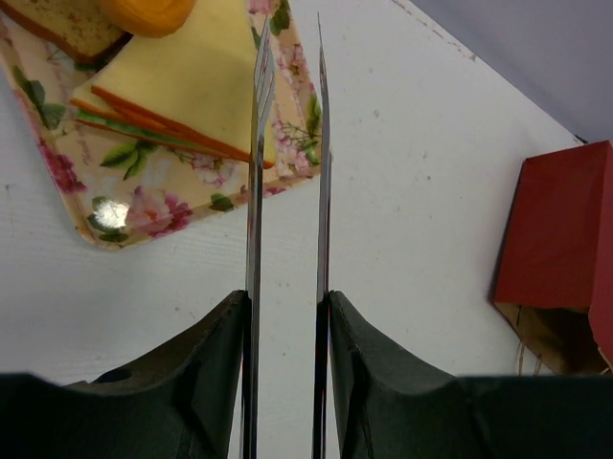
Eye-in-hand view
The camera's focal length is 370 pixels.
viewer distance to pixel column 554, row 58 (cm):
56
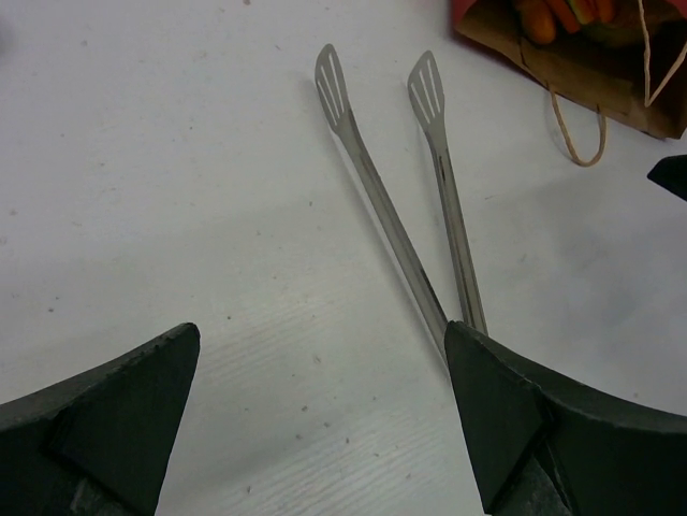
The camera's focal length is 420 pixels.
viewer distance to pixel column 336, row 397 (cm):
25
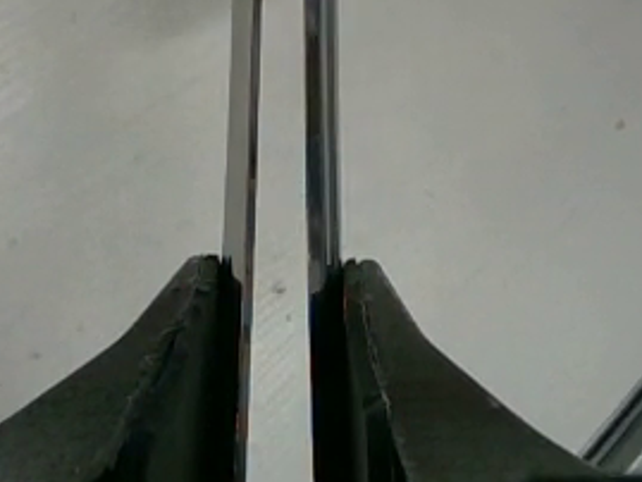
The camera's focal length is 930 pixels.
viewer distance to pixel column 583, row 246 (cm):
35
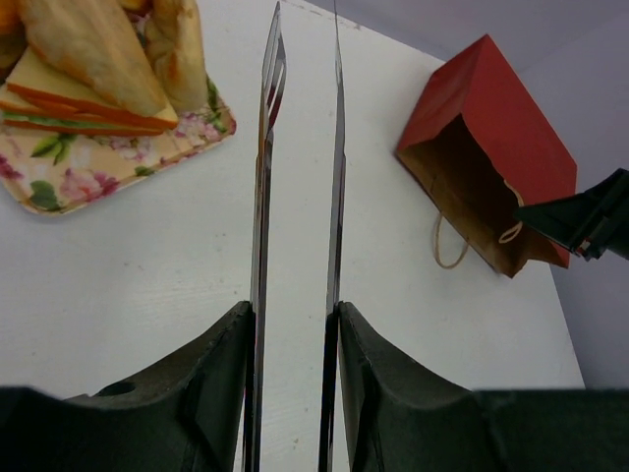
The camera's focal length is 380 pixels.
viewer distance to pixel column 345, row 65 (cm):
57
